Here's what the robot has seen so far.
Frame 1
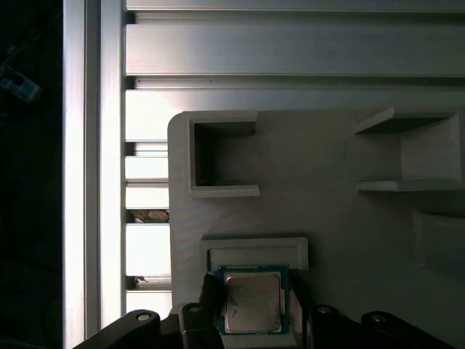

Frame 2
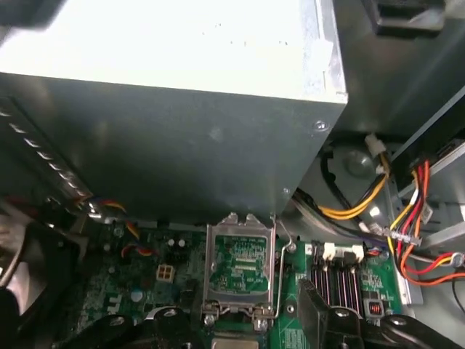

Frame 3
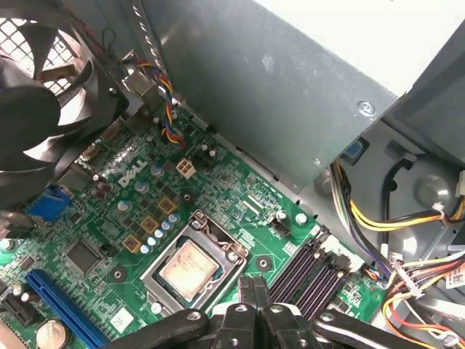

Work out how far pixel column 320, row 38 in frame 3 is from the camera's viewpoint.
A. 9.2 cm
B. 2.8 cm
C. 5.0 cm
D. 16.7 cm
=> A. 9.2 cm
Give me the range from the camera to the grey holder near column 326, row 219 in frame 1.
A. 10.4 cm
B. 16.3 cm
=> B. 16.3 cm
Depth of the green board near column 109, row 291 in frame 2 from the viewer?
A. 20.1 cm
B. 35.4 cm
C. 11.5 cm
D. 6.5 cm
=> A. 20.1 cm
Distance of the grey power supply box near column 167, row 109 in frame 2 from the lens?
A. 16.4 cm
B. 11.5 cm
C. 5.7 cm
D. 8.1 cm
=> B. 11.5 cm
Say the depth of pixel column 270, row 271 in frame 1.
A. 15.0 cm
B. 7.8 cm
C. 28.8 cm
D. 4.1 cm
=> A. 15.0 cm
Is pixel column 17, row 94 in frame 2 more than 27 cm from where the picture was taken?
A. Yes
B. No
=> B. No
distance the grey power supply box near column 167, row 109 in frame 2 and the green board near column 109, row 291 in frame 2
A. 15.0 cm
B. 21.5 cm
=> A. 15.0 cm
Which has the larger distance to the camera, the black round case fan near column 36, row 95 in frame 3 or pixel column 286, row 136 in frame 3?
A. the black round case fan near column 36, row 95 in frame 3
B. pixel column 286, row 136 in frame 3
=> B. pixel column 286, row 136 in frame 3
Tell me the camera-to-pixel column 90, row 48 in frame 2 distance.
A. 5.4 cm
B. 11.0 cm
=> B. 11.0 cm
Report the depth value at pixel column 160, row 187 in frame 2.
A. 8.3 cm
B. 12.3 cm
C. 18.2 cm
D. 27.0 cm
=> C. 18.2 cm
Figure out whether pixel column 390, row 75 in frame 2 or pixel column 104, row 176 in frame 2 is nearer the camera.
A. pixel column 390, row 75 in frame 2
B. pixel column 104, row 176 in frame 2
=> B. pixel column 104, row 176 in frame 2
